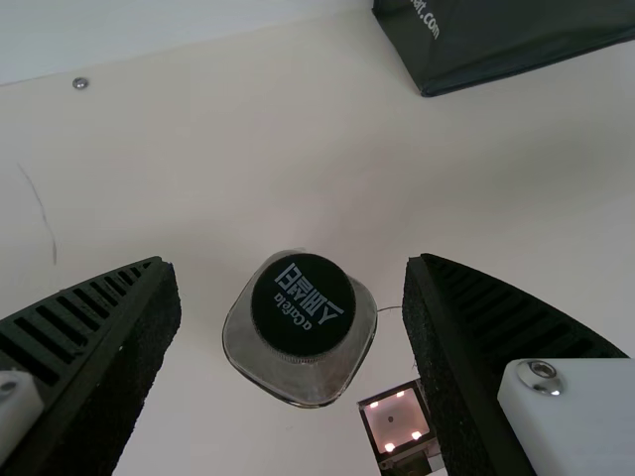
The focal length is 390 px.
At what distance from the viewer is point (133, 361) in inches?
3.48

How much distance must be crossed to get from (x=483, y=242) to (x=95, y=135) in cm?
36.0

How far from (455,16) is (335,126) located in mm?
135

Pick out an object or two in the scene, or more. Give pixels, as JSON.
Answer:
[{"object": "coffee bottle", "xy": [303, 308]}]

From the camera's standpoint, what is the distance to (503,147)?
1.219 ft

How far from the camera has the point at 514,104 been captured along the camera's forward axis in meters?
0.392

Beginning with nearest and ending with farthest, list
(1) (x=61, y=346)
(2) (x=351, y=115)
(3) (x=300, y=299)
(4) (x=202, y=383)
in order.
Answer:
(1) (x=61, y=346), (3) (x=300, y=299), (4) (x=202, y=383), (2) (x=351, y=115)

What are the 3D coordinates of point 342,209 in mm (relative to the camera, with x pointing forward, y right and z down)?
(338, 22, -19)

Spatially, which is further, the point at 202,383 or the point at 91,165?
the point at 91,165

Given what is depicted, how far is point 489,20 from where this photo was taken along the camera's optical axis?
331 mm

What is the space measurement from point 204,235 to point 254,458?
0.171 meters

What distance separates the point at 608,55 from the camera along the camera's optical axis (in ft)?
1.389

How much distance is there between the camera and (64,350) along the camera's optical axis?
0.257 feet

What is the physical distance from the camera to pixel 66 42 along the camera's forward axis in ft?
1.144

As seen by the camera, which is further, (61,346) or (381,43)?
(381,43)

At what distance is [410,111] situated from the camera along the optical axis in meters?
0.381

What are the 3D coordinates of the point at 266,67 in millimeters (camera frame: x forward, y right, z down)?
(389, -52, -166)

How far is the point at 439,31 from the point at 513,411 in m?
0.352
